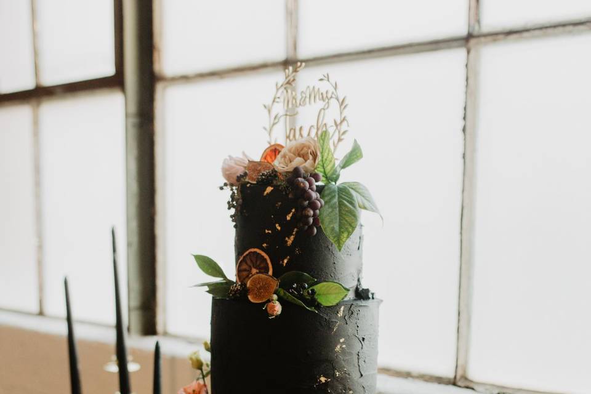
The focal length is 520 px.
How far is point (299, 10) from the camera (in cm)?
94.8
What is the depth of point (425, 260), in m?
0.860
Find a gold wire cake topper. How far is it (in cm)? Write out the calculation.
Location: (306, 100)
Edges: (273, 98), (348, 120)
Size in pixels = sqrt((348 - 273)^2 + (120 - 98)^2) = 78 px
Physical size ≈ 10.1 cm
Depth = focal length * physical size / size in pixels = 520 * 10.1 / 78 = 67.3 cm
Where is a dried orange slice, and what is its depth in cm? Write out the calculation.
Location: (252, 265)
Edges: (236, 273), (268, 256)
Size in pixels = sqrt((268 - 236)^2 + (273 - 256)^2) = 36 px
Physical size ≈ 4.2 cm
Depth = focal length * physical size / size in pixels = 520 * 4.2 / 36 = 60.7 cm
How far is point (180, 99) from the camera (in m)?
1.100
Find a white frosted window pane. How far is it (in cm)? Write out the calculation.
Location: (409, 197)
Edges: (399, 56), (423, 372)
Size in pixels = sqrt((423 - 399)^2 + (372 - 56)^2) = 317 px
Physical size ≈ 52.8 cm
Depth = focal length * physical size / size in pixels = 520 * 52.8 / 317 = 86.6 cm
